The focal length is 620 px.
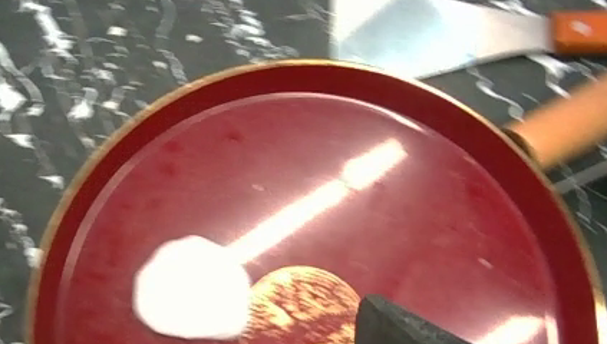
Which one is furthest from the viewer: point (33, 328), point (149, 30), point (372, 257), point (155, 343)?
point (149, 30)

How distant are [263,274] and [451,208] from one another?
114mm

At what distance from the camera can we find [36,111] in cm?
36.4

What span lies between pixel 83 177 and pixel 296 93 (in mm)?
135

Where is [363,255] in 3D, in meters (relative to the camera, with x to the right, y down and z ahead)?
(0.033, 0.048, 0.363)

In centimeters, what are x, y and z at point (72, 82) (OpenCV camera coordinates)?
(-14.3, -5.7, 37.2)

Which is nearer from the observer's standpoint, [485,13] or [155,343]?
[155,343]

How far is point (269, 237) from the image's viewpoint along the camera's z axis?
35.9 centimetres

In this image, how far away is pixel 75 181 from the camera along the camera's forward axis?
1.078ft

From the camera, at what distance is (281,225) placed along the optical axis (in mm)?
361

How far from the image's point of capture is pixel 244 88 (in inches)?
14.56

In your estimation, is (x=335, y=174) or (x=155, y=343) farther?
(x=335, y=174)

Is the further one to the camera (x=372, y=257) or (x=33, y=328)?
(x=372, y=257)

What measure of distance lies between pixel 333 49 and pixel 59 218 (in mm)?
194

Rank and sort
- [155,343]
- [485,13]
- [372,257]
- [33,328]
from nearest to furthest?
[33,328], [155,343], [372,257], [485,13]

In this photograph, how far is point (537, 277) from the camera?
372 millimetres

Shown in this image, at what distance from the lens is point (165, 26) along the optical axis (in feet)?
1.277

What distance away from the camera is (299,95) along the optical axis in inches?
15.00

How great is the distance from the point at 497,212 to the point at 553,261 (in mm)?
39

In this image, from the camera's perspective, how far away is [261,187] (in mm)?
366

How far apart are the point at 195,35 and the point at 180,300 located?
0.166 meters

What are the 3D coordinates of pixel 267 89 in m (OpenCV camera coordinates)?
(-0.023, -0.048, 0.375)

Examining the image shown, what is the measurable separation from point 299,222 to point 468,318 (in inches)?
4.20
